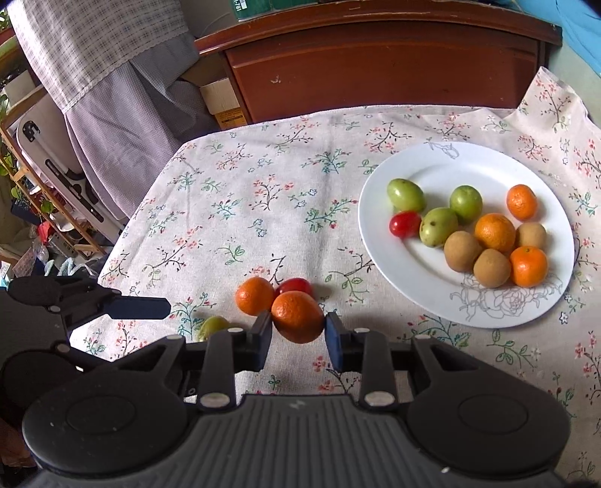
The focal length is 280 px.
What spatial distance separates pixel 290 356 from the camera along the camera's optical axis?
0.19 metres

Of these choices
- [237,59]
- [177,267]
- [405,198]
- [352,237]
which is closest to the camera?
[405,198]

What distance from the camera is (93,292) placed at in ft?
0.53

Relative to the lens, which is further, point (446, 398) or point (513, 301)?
point (513, 301)

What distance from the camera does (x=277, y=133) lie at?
37.0 centimetres

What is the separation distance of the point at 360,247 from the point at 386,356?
0.515ft

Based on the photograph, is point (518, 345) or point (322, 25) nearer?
point (518, 345)

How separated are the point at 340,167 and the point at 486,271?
19.1 centimetres

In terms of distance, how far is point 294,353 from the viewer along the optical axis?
18.8cm

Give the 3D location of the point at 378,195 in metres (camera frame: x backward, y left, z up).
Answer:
(-0.240, -0.073, 0.051)

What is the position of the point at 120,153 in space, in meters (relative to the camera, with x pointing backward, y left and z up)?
(-0.523, 0.407, 0.228)

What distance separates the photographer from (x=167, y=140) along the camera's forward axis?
516mm

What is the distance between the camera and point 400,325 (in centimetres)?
17.9

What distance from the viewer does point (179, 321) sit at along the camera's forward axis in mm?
228

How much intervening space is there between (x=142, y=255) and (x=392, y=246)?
0.27 metres

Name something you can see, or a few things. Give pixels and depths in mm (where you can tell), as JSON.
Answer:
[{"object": "floral-print tablecloth", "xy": [233, 195], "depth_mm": 315}, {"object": "red cherry tomato", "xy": [294, 286]}, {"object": "dark brown wooden cabinet", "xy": [375, 71], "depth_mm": 297}, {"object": "small round orange mandarin", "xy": [298, 317], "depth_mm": 140}, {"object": "grey line-drawn rose", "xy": [488, 300], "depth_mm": 159}]

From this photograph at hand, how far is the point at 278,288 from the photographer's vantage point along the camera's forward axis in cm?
21.2

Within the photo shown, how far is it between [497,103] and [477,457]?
420 mm
